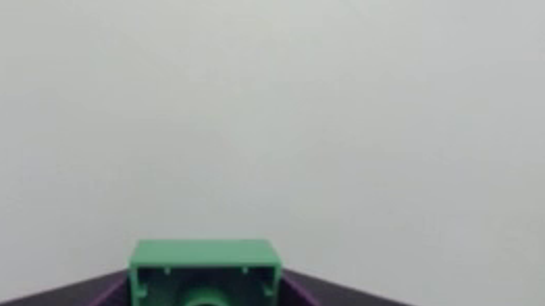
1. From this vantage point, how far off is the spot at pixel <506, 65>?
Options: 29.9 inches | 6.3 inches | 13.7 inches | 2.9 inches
6.3 inches
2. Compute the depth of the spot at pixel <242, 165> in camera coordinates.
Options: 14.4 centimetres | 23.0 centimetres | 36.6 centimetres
14.4 centimetres
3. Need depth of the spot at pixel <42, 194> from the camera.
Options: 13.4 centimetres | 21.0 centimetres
13.4 centimetres
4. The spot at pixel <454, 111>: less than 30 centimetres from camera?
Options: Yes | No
Yes
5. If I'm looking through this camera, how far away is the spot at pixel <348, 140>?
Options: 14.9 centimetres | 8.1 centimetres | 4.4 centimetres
14.9 centimetres
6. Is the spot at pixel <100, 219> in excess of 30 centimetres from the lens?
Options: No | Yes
No
